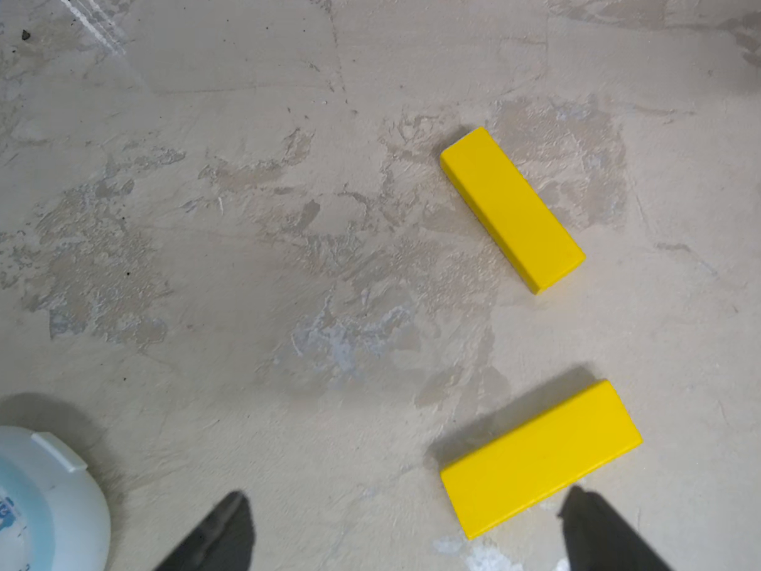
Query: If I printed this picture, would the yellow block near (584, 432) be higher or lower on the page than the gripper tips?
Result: higher
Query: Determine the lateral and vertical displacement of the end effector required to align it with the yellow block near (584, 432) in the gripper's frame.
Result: 3.0in right, 2.4in down
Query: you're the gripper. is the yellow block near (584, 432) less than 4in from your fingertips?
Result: no
